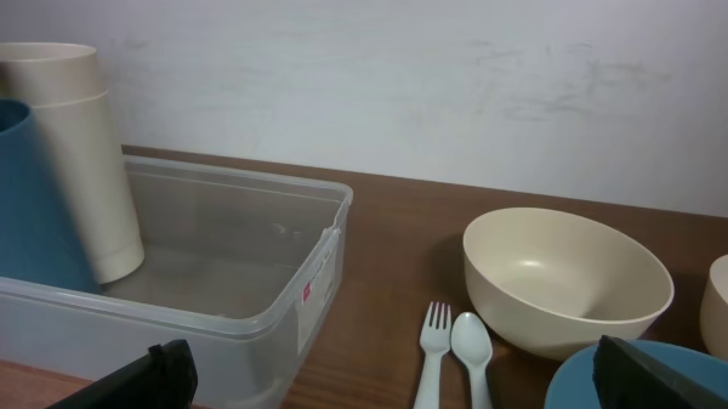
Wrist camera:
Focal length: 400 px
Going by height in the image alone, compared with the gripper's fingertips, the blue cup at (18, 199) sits higher.
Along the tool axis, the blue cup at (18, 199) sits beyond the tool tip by 6 inches.
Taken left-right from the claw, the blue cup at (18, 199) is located 9 inches to the left.
